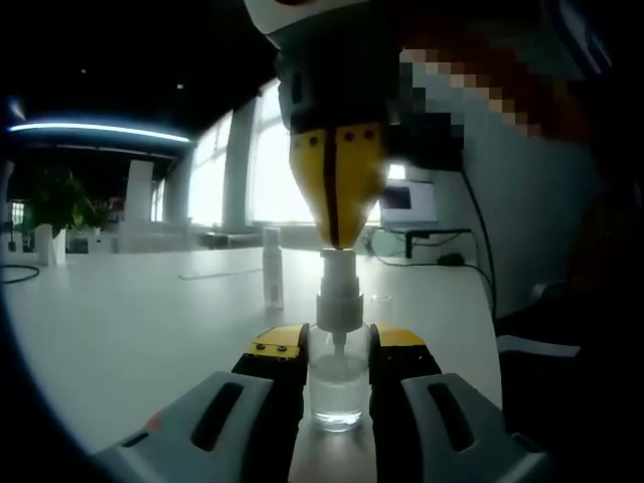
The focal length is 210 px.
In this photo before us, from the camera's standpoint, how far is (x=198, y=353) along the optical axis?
0.171m

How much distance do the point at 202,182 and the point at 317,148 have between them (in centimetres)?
402.1

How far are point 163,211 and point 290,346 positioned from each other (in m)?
6.062

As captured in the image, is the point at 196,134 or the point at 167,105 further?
the point at 196,134

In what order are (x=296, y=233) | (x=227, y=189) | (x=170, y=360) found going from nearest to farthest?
1. (x=170, y=360)
2. (x=296, y=233)
3. (x=227, y=189)

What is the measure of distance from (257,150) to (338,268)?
2.673 metres

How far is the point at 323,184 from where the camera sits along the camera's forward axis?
0.104m

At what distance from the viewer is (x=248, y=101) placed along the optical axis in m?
2.516

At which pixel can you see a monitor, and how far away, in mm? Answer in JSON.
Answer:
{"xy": [410, 203], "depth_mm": 988}

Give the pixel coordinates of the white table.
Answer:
(131, 312)

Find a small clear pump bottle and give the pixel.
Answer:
(337, 387)

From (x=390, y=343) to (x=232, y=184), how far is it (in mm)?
2959

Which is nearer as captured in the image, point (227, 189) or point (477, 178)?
point (477, 178)

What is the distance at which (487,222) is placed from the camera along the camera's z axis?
81.3 cm

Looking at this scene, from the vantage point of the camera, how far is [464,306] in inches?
11.29

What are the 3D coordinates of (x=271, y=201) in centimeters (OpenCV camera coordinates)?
(-57.4, -40.0, 232.1)

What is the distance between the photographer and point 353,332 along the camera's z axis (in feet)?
0.289

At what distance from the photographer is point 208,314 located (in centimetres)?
27.3

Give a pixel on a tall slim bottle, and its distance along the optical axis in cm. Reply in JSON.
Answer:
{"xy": [272, 267], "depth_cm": 31.5}

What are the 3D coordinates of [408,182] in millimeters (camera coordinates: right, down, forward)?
(437, -279, 996)

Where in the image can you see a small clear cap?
(379, 300)

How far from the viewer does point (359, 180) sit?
0.097m
